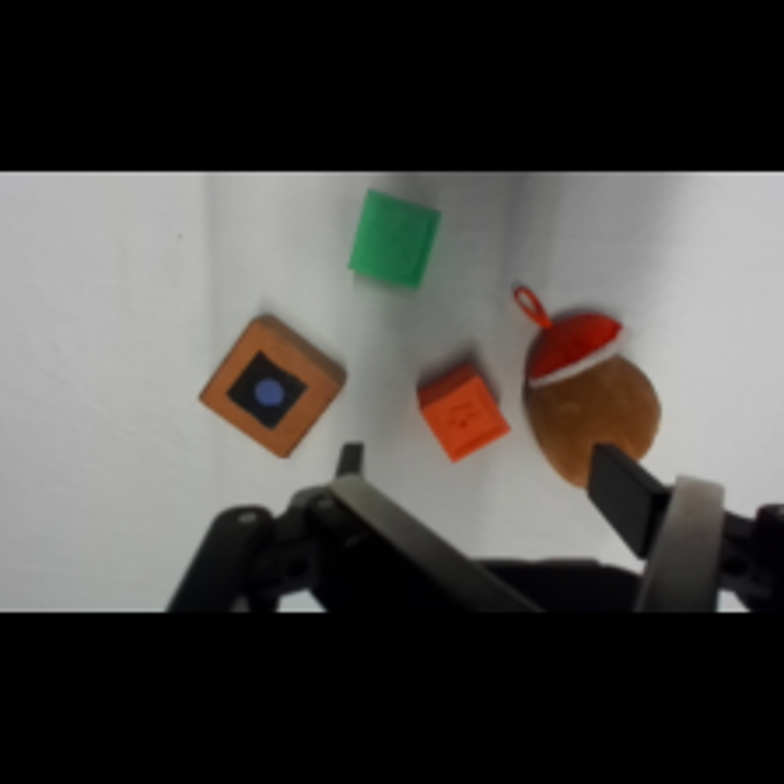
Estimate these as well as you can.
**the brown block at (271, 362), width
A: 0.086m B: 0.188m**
A: 0.086m

